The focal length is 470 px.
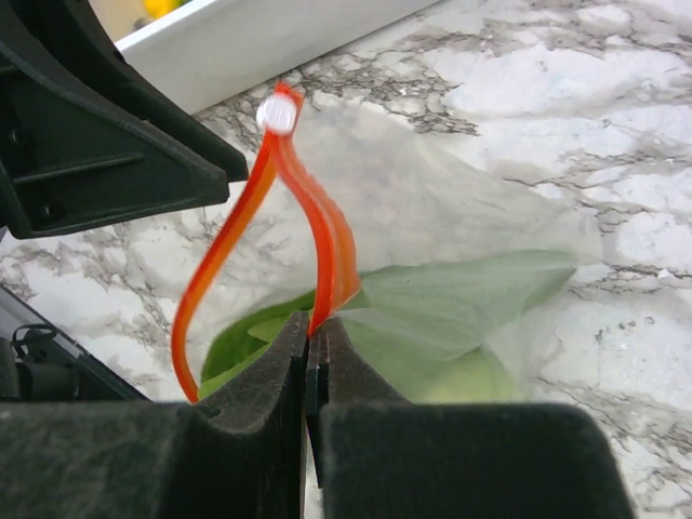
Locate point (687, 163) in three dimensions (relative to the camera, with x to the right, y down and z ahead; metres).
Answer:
(0.265, -0.074, 0.367)

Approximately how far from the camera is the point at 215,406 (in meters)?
0.074

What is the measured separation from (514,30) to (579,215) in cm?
19.2

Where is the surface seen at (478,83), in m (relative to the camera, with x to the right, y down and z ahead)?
(0.124, -0.165, 0.443)

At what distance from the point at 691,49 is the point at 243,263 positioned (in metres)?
0.438

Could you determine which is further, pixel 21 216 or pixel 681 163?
pixel 681 163

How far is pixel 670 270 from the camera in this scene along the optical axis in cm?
35.3

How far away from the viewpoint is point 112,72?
0.205 meters

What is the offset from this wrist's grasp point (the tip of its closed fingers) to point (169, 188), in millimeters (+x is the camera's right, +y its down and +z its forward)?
(-62, -48, 39)

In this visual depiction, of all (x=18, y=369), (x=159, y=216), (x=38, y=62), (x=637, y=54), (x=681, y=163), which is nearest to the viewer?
(x=38, y=62)

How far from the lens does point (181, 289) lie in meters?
0.506

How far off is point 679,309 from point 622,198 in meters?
0.095

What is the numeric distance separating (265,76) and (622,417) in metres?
0.463

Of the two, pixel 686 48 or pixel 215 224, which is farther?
pixel 215 224

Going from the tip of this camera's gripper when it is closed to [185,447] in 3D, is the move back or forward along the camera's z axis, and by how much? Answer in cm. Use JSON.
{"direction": "back", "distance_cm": 11.7}

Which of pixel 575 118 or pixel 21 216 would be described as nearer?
pixel 21 216

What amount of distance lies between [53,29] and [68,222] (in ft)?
0.280

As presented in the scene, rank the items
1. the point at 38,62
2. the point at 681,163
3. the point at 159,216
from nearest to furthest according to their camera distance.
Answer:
the point at 38,62 < the point at 681,163 < the point at 159,216

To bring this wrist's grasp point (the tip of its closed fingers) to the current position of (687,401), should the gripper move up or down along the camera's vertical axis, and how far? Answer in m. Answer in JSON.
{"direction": "down", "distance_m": 0.081}

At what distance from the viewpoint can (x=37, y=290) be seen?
58.7cm

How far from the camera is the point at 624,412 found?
0.342 meters

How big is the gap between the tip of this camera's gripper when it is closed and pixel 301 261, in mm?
317

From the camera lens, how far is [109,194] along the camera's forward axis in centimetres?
18.8

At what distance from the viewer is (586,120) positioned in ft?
1.315

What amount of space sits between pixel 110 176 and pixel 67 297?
45.9 cm

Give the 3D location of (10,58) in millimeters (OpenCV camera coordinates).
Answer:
(-117, -70, 159)

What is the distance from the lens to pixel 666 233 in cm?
36.0
